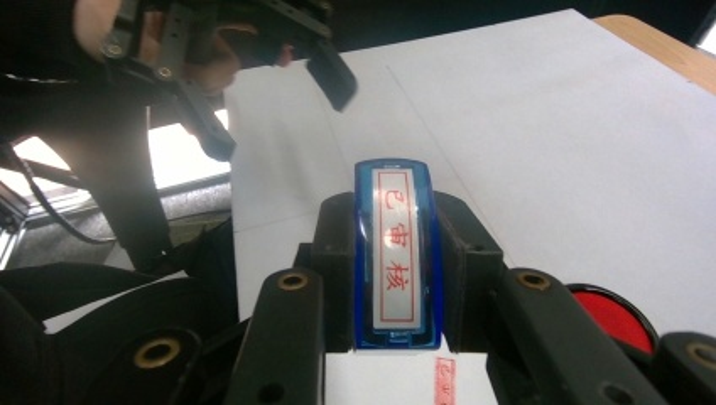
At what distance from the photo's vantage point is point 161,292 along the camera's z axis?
0.284m

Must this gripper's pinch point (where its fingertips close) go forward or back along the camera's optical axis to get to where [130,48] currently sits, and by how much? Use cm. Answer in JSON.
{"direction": "forward", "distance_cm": 6.0}

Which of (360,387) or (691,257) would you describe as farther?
(691,257)

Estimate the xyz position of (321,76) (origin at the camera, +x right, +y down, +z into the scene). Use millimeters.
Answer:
(-23, -81, 238)

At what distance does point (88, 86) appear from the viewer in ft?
1.050

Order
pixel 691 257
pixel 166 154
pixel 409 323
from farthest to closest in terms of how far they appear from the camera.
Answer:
pixel 166 154
pixel 691 257
pixel 409 323

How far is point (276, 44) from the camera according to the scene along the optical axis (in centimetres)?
22.4

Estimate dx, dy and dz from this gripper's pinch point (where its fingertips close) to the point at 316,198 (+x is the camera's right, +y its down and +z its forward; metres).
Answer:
(-0.044, -0.010, 0.210)

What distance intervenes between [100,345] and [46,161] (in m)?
1.194

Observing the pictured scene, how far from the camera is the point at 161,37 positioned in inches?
7.12

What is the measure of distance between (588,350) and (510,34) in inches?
20.59

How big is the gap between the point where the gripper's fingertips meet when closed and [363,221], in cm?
2.4

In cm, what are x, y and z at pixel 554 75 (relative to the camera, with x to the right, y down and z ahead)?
(22.7, -14.6, 41.9)

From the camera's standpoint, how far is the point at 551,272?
0.263 meters

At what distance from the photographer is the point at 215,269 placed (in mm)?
351

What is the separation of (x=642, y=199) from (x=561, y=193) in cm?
6.3

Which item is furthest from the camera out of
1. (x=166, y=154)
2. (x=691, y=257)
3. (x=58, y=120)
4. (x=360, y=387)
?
(x=166, y=154)

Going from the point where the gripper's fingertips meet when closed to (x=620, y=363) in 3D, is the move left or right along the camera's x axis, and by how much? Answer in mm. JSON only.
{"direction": "right", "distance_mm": 27}

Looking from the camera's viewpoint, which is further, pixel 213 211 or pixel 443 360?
pixel 213 211

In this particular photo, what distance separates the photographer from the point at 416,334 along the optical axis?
0.273ft

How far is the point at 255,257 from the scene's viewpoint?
287 millimetres

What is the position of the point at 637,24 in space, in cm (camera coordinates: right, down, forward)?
(40.1, -25.4, 52.1)

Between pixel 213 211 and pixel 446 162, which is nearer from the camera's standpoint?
pixel 446 162

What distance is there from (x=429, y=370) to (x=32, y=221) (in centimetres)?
156.1

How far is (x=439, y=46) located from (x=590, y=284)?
0.345 meters

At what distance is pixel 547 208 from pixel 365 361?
19.2cm

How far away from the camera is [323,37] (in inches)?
8.91
